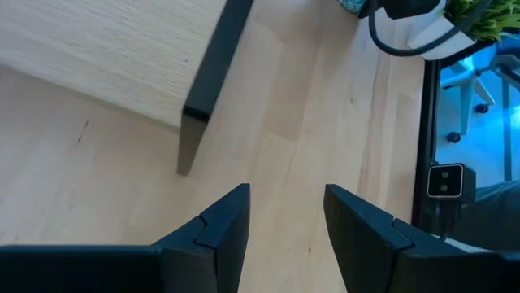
> Is the plant inside 70 cm of the manipulator's finger tips?
yes
